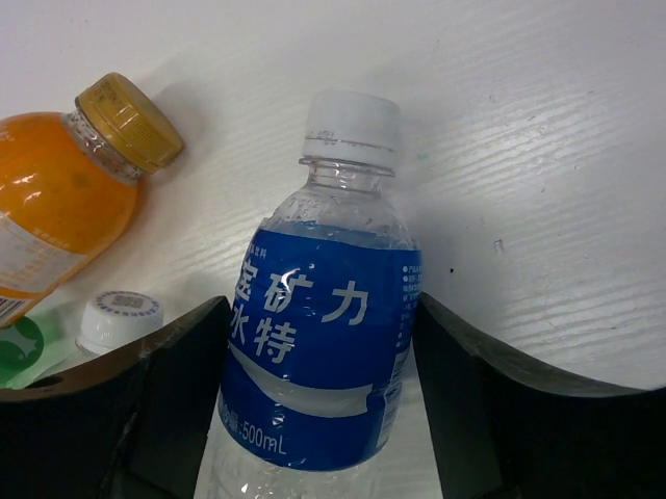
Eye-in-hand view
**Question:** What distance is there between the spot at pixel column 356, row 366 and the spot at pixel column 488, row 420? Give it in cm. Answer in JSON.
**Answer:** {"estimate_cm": 4.4}

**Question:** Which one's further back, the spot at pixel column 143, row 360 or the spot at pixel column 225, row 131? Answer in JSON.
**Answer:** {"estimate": "spot at pixel column 225, row 131"}

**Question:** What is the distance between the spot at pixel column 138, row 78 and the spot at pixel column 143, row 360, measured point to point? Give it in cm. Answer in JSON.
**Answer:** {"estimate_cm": 16.5}

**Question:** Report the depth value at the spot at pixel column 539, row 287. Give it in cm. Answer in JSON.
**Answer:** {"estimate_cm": 15.7}

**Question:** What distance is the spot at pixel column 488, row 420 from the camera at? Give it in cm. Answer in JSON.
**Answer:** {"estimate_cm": 7.4}

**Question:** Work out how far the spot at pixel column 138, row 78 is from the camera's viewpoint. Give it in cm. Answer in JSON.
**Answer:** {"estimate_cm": 20.0}

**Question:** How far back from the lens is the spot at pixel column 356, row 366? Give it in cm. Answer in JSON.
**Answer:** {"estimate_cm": 11.2}

